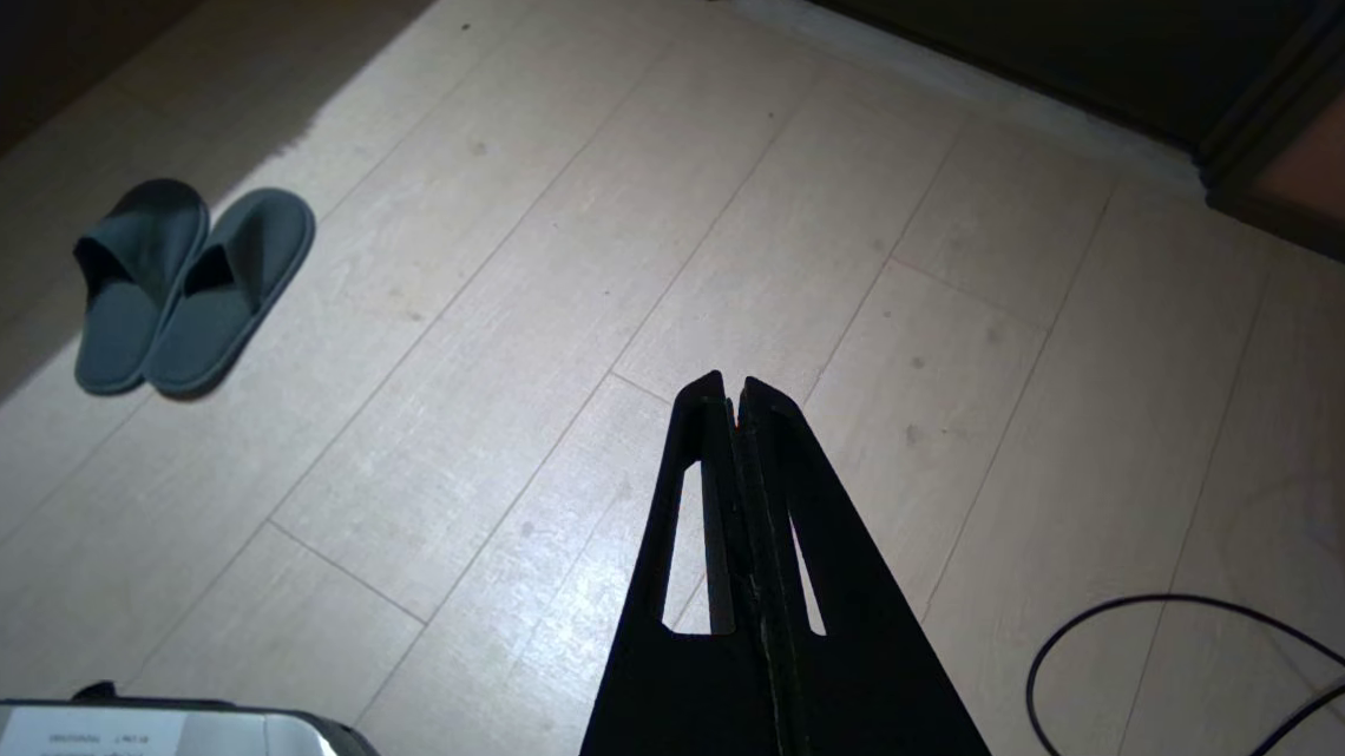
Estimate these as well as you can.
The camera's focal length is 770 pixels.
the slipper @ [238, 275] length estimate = 271 mm
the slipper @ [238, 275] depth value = 825 mm
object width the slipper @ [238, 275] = 100 mm
